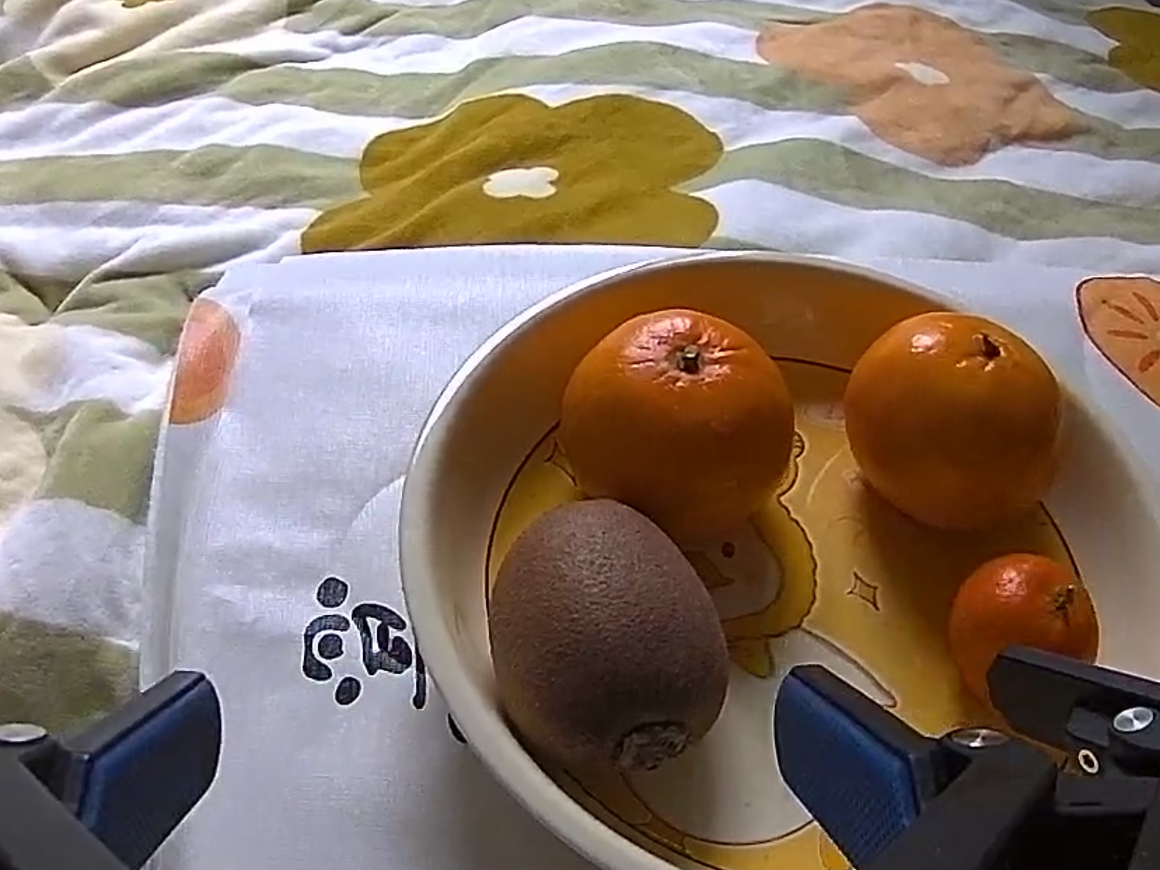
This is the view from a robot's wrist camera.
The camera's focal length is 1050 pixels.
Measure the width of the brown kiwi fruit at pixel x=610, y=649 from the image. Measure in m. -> 0.047 m
